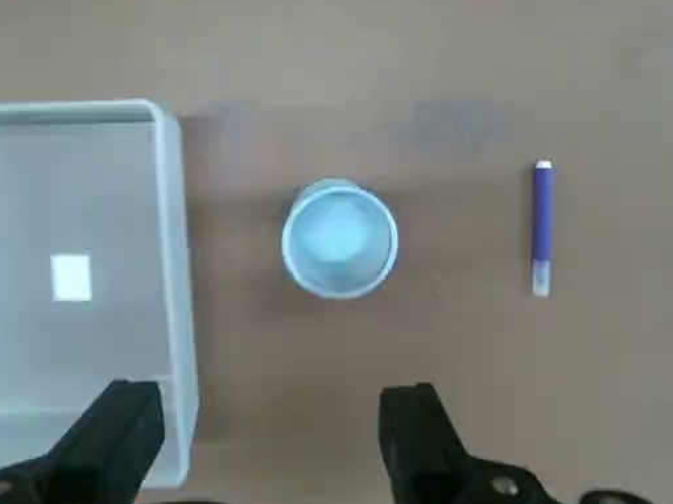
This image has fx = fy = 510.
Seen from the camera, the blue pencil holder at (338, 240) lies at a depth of 49.3 cm.
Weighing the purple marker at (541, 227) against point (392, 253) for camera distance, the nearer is point (392, 253).
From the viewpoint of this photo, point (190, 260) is 49.3 cm away.
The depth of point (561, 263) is 52.3 cm.
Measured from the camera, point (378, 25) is 45.5 cm away.
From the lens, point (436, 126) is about 48.1 cm away.
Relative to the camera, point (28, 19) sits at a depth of 42.9 cm.
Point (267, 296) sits 50.7 cm from the camera.
